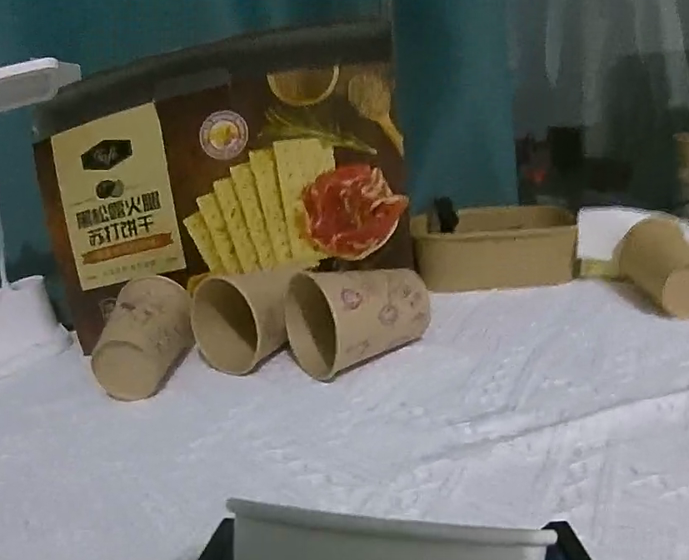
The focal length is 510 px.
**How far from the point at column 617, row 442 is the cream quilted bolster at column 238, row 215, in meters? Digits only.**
Not in the image.

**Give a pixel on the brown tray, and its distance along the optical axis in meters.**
column 496, row 246, 0.451 m

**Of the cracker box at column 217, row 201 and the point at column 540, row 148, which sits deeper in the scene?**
point at column 540, row 148

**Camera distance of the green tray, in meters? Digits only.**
Not in this picture.

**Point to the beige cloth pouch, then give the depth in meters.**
Not in view.

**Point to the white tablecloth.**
column 467, row 417

